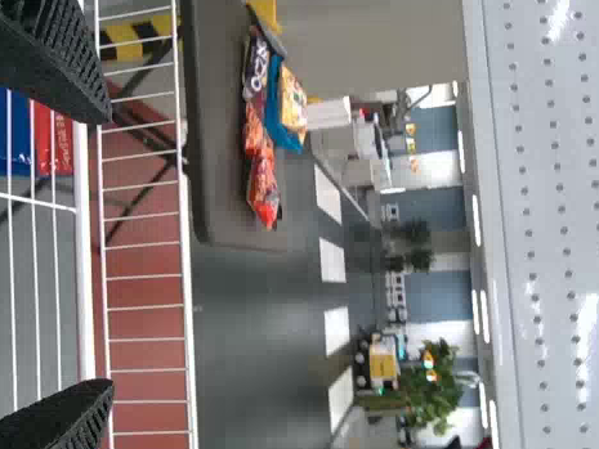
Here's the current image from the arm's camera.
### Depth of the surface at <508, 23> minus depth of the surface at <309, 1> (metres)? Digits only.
-1.36

